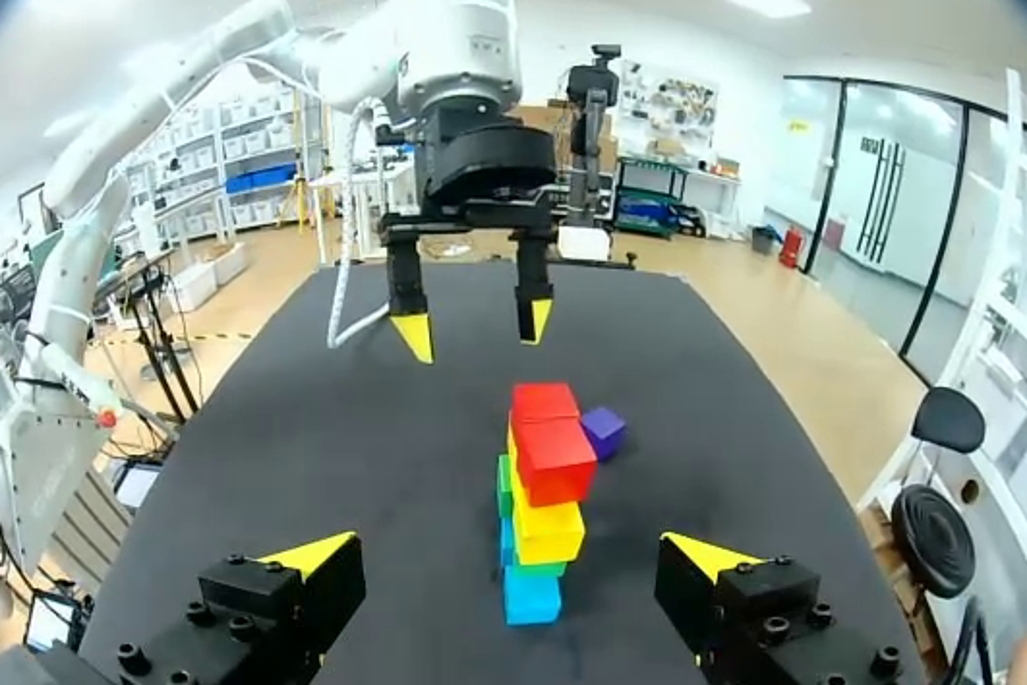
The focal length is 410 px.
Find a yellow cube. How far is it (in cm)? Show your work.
Position in the image: (548, 531)
Opposite edges: (515, 514), (579, 510)
Span in the image = sqrt((579 - 515)^2 + (514 - 510)^2) = 64 px
Real span: about 3.2 cm
Distance from the camera = focal length * real span / span in the image = 410 * 3.2 / 64 = 20.5 cm
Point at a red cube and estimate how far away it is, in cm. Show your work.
Position in the image: (557, 463)
Opposite edges: (552, 420), (560, 501)
Span in the image = sqrt((560 - 552)^2 + (501 - 420)^2) = 81 px
Real span: about 4.0 cm
Distance from the camera = focal length * real span / span in the image = 410 * 4.0 / 81 = 20.2 cm
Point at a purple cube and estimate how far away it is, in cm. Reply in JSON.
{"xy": [604, 428], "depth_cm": 33.5}
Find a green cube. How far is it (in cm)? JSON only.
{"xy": [501, 486], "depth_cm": 24.9}
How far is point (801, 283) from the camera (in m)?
3.233
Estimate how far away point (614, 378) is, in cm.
44.1
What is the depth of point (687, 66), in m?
3.042
